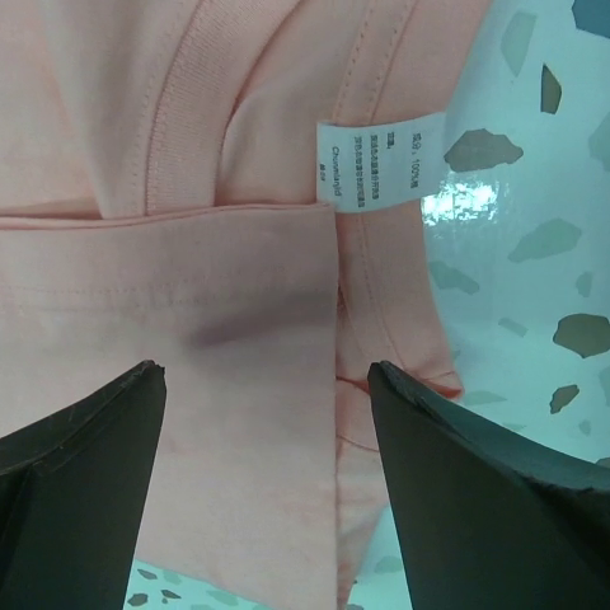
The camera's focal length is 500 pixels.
The distance separating the white neck label from the fingertips is 7 centimeters.
